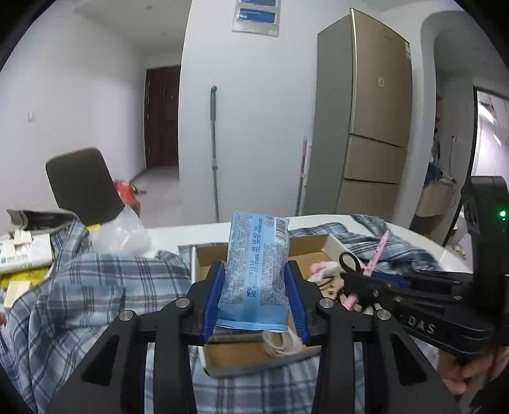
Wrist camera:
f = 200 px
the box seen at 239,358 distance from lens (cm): 17.0
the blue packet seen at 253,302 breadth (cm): 3.4
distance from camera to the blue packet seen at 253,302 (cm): 10.0
